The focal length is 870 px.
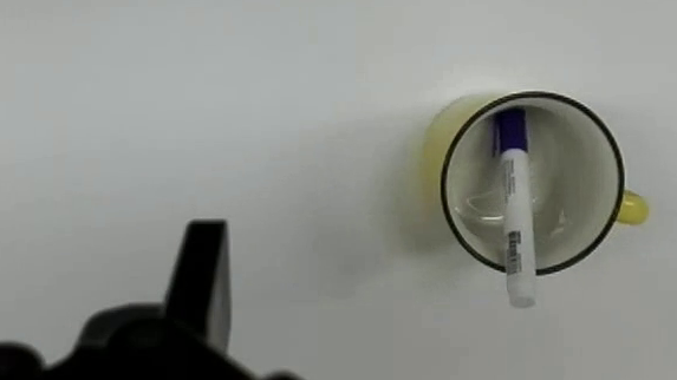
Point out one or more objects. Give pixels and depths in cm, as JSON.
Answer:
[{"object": "marker", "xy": [519, 201], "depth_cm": 46.7}]

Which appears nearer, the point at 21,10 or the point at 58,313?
the point at 21,10

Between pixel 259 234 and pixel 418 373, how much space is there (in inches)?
5.36

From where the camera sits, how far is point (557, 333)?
1.843 feet

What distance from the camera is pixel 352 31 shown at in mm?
514

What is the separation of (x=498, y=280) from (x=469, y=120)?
5.75 inches

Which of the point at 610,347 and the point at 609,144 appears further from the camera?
the point at 610,347

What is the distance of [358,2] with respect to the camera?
1.677 ft

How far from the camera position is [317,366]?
55.0 centimetres

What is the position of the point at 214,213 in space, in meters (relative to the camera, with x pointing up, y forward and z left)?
(-0.014, 0.526, 0.076)

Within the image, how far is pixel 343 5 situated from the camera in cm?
51.1

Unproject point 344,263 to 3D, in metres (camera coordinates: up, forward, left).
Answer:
(-0.045, 0.539, -0.003)

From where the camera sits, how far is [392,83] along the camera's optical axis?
52.2 cm

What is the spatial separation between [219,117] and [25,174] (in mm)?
120

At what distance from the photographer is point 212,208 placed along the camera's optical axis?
525 mm

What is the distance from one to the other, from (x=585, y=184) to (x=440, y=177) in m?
0.09

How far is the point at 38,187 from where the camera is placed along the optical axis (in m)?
0.51
